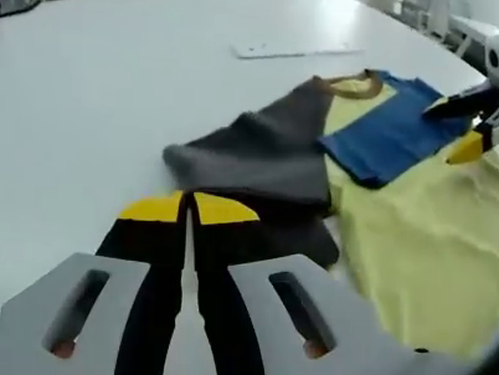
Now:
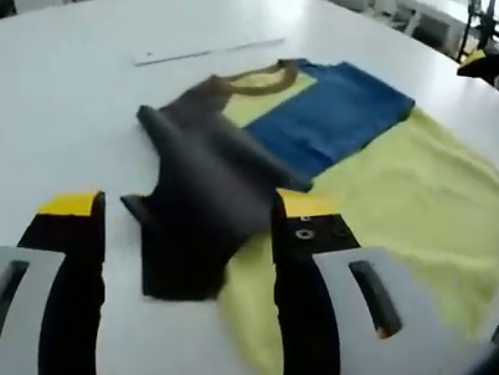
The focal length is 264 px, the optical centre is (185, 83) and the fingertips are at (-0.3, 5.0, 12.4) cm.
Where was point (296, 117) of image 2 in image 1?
[389, 121]
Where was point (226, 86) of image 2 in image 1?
[328, 87]
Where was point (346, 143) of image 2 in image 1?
[426, 148]
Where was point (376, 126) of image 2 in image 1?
[445, 137]
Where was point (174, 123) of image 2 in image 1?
[284, 118]
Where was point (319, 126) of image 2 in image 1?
[405, 131]
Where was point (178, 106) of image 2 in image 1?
[288, 101]
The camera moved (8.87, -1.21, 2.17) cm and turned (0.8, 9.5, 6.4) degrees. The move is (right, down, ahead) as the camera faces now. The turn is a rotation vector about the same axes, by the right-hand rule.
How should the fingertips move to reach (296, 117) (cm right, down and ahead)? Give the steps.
Match in image 1: (389, 121)
Lens distortion: too large to triangulate
Estimated depth ≈ 27.8 cm
Right of the camera ≈ 12.5 cm
Down from the camera ≈ 3.8 cm
From the fingertips = (right, down, depth) - fingertips = (12.5, 3.8, 27.8) - (-0.3, 5.0, 12.4) = (12.8, -1.2, 15.4) cm
If I closed now, would that point be between the fingertips? no
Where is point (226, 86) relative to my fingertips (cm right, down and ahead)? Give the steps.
Match in image 1: (328, 87)
Lens distortion: too large to triangulate
Estimated depth ≈ 33.8 cm
Right of the camera = (x - centre x) · depth / focal length = (226 - 185) · 33.8 / 264 = 5.2 cm
Down from the camera = (y - centre y) · depth / focal length = (86 - 83) · 33.8 / 264 = 0.4 cm
From the fingertips = (right, down, depth) - fingertips = (5.2, 0.4, 33.8) - (-0.3, 5.0, 12.4) = (5.5, -4.6, 21.4) cm
If I closed now, would that point be between the fingertips? no
